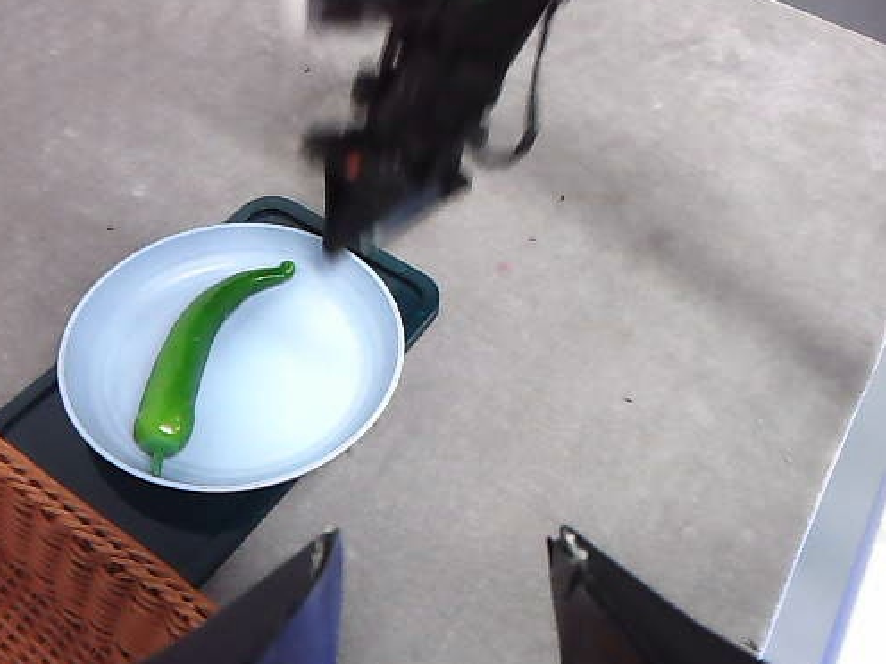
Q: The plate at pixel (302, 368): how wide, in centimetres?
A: 20 centimetres.
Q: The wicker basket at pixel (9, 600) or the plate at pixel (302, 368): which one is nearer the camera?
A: The wicker basket.
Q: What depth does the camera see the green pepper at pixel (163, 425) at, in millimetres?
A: 451 millimetres.
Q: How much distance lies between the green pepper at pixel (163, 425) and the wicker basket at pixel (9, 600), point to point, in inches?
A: 5 inches.
